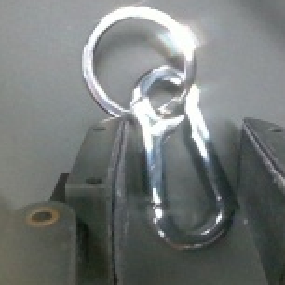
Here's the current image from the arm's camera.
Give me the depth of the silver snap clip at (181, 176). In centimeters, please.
The camera is 11.4 centimeters from the silver snap clip at (181, 176).
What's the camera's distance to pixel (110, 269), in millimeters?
Around 74 millimeters.
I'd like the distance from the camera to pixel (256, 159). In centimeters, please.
Pixel (256, 159) sits about 8.3 centimeters away.
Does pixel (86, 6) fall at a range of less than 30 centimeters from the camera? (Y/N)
Y
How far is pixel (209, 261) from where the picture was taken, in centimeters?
11.3 centimeters, roughly.
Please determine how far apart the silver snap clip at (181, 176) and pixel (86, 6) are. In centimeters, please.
Just about 5.5 centimeters.
